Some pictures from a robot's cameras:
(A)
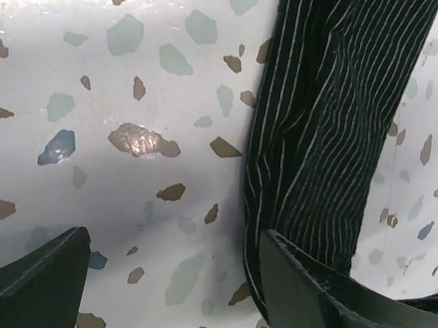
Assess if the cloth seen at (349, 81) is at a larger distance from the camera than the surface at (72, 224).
yes
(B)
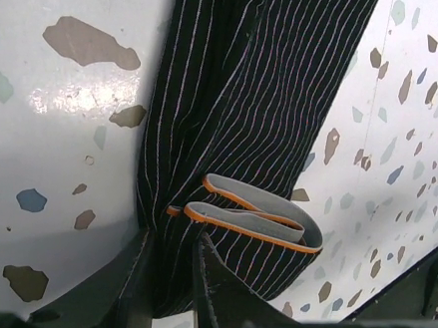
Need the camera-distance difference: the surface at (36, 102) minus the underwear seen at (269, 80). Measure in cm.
-4.5 centimeters
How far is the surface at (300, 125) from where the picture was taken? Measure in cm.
17.7 centimeters
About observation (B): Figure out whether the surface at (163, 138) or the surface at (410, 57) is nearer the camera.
the surface at (163, 138)
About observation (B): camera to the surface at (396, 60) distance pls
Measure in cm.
23.0 centimeters
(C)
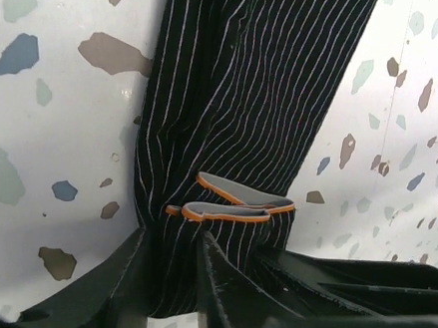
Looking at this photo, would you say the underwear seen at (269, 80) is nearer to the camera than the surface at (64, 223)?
no
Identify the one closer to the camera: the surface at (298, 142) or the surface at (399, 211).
the surface at (298, 142)
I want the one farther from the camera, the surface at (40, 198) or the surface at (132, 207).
the surface at (132, 207)
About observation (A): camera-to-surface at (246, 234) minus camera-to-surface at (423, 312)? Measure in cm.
11.6 centimeters
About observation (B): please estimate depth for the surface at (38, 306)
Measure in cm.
13.4 centimeters
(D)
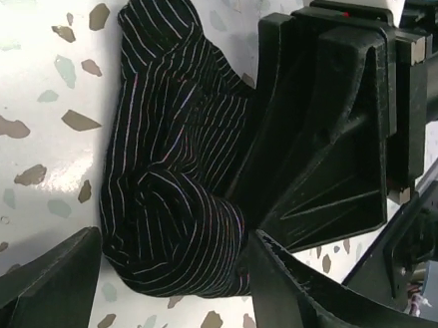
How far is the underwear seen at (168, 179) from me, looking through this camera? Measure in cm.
16.7 centimeters
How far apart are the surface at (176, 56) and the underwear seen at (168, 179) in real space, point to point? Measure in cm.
6.5 centimeters
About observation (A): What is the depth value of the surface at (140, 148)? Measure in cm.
15.3 centimeters
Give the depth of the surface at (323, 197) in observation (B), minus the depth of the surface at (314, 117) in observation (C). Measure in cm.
4.2 centimeters
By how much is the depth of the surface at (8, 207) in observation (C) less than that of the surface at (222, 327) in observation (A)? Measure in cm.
7.5 centimeters
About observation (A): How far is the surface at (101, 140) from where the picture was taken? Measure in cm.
14.4 centimeters
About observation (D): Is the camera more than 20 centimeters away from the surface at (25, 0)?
no
